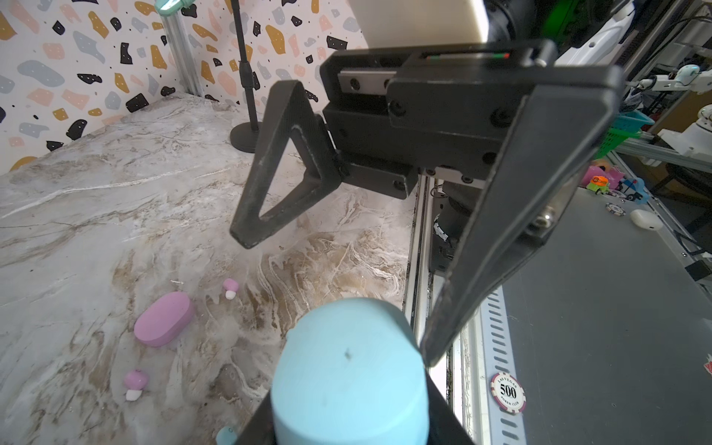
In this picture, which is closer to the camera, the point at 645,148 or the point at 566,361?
the point at 566,361

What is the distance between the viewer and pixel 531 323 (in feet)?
1.223

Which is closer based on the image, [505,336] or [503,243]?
[503,243]

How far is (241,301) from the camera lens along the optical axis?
1.099 ft

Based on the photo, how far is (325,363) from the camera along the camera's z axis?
0.226 ft

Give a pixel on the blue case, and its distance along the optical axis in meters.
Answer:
(350, 369), 0.066 meters

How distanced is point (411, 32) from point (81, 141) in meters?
0.707

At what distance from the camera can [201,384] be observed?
270 millimetres

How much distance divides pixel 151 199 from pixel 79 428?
0.312m

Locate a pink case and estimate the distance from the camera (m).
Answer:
(163,318), 0.285 m

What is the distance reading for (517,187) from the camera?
6.8cm

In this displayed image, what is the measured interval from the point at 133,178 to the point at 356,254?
0.432 metres

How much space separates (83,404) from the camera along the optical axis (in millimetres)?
246

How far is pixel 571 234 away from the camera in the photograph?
0.519m

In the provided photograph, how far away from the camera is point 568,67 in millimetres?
71

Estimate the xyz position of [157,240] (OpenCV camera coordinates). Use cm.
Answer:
(-29.6, 0.8, 38.0)

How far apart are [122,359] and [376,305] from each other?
337mm

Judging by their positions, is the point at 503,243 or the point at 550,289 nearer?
the point at 503,243

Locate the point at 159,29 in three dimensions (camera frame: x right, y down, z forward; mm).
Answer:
(-477, -478, 620)
